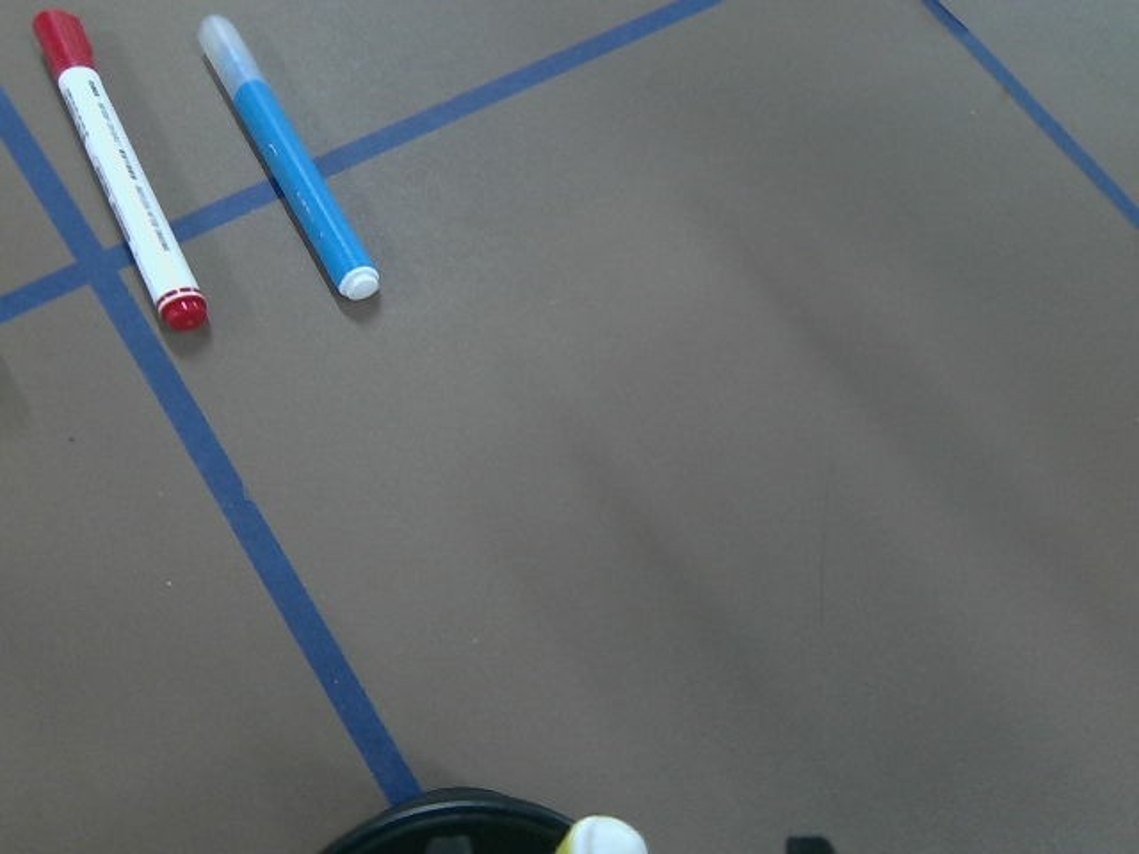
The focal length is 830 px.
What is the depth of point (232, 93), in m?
0.319
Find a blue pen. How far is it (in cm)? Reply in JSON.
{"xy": [353, 274], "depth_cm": 29.5}
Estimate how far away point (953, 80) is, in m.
0.392
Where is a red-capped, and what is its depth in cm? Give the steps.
Pixel: (77, 45)
Opposite edges: (44, 48), (85, 31)
Apparent size = sqrt((85 - 44)^2 + (48 - 31)^2) = 44 px
True size ≈ 1.6 cm
Depth = focal length * true size / apparent size = 830 * 1.6 / 44 = 30.2 cm
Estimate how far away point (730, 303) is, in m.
0.329
